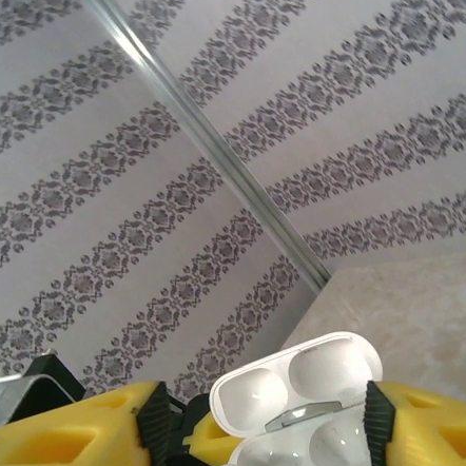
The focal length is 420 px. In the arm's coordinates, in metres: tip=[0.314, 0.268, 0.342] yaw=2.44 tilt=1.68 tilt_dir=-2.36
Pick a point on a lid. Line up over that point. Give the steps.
Lid: at (330, 367)
Going straight down, the gripper lands: below the image
Offset right in the image ≈ 0.007 m
Offset up in the image ≈ 0.032 m
Image right, in the arm's axes = (cos(yaw), sin(yaw)) = (cos(2.44), sin(2.44)) = (-0.764, 0.645)
Image up, in the arm's axes = (-sin(yaw), cos(yaw)) = (-0.645, -0.764)
Move = offset right * image right + offset up * image up = 0.007 * (-0.764, 0.645) + 0.032 * (-0.645, -0.764) = (-0.026, -0.020) m
New position = tip + move = (0.314, 0.268) + (-0.026, -0.020) = (0.288, 0.248) m
Distance to move = sqrt((-0.026)^2 + (-0.020)^2) = 0.033 m
Lined up already (within 0.02 m)? 0.033 >= 0.02, so no
